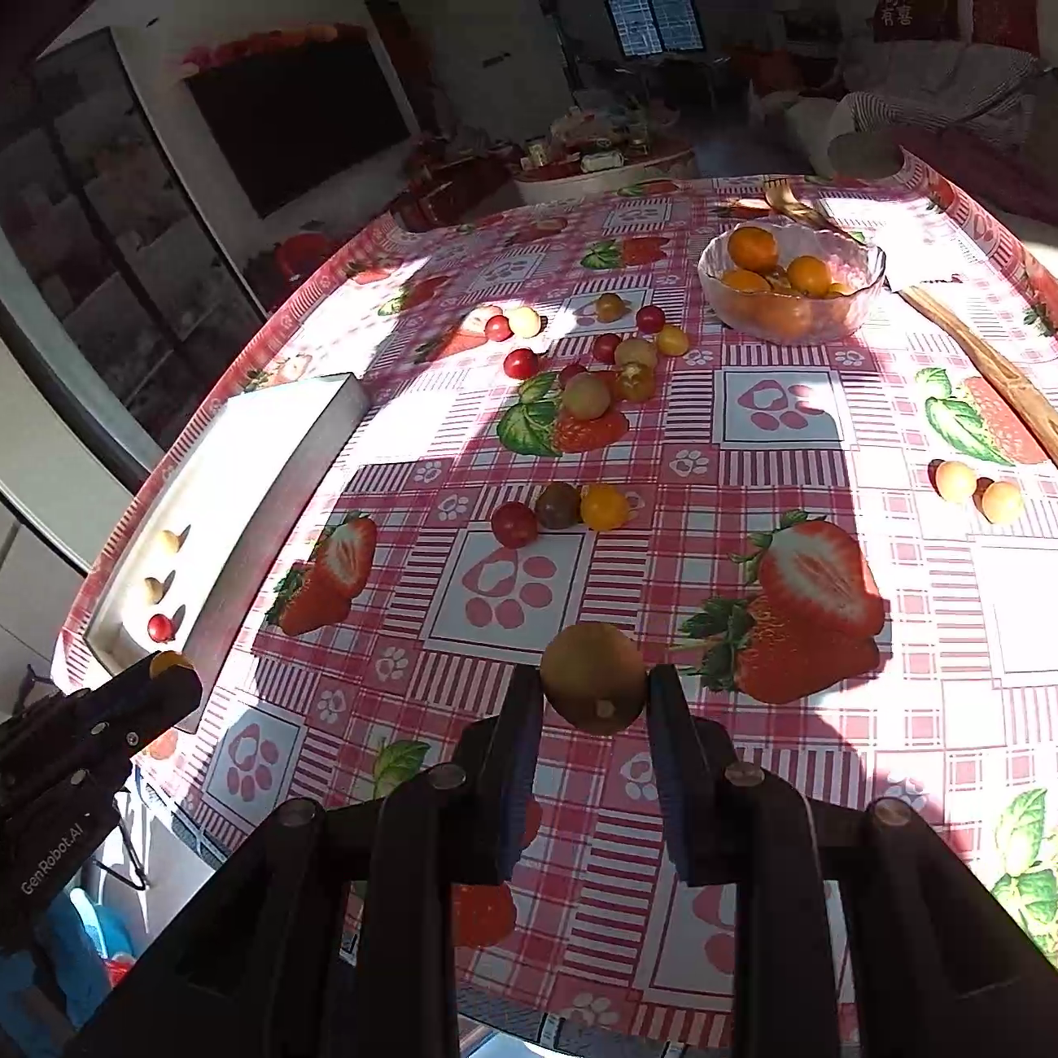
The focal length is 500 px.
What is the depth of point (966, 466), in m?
0.178
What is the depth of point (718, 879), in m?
0.061
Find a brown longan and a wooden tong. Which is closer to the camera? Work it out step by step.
Brown longan: at (594, 675), depth ≈ 10.6 cm
Wooden tong: at (1003, 378), depth ≈ 21.0 cm
Depths: 10.6 < 21.0
Answer: brown longan
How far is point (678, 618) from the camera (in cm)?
19.8
